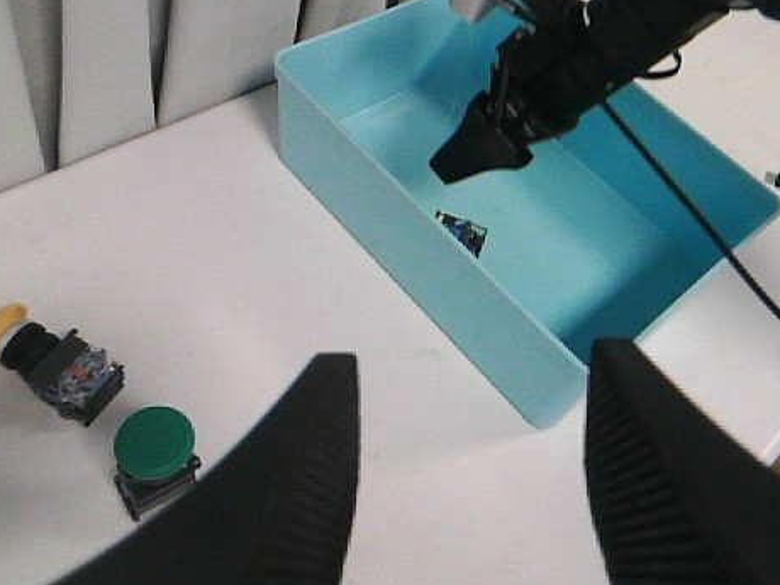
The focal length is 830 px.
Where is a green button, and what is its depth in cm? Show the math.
Location: (153, 441)
Edge pixels: (154, 407), (154, 479)
Span in the image = 479 - 407 = 72 px
Real span ~ 3.6 cm
Depth = focal length * real span / span in the image = 830 * 3.6 / 72 = 41.5 cm
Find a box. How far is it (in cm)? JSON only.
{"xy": [590, 251], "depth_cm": 67.4}
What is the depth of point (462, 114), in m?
0.731
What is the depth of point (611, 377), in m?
0.106
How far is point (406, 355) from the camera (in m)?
0.576
